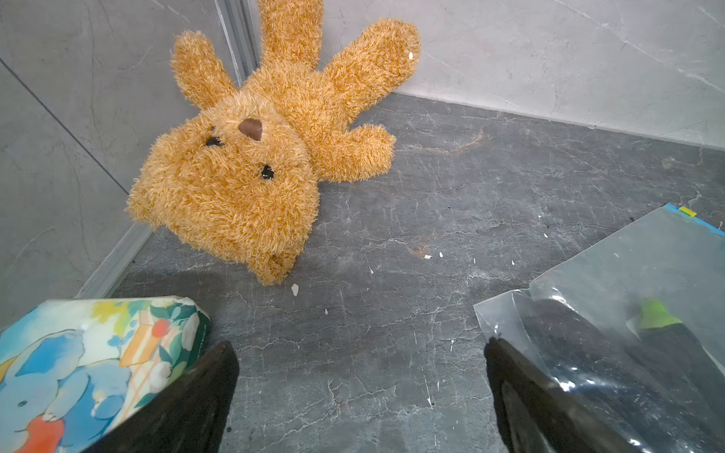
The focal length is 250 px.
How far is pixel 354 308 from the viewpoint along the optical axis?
21.9 cm

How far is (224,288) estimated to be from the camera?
0.22 meters

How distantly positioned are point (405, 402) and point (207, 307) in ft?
0.57

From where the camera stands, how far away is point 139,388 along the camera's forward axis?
13.7 centimetres

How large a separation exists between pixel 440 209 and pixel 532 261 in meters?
0.10

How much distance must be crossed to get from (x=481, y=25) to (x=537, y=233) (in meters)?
0.29

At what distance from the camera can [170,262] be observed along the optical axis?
232 millimetres

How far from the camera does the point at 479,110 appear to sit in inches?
15.82

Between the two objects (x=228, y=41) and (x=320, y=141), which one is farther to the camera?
(x=228, y=41)

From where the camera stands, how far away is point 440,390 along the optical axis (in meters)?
0.19

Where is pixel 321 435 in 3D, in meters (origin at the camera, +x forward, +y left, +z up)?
(0.171, 0.027, -0.138)

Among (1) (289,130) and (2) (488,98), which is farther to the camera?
(2) (488,98)

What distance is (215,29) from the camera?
376mm

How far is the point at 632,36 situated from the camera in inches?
13.34

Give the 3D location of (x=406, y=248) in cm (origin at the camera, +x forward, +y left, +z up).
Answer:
(25.5, -4.5, -3.0)

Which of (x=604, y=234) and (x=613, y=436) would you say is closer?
(x=613, y=436)

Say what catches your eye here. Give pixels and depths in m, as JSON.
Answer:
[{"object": "bagged eggplant", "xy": [580, 338], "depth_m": 0.213}, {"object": "tissue pack", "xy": [78, 353], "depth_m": 0.139}]

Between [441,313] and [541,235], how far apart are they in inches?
5.79
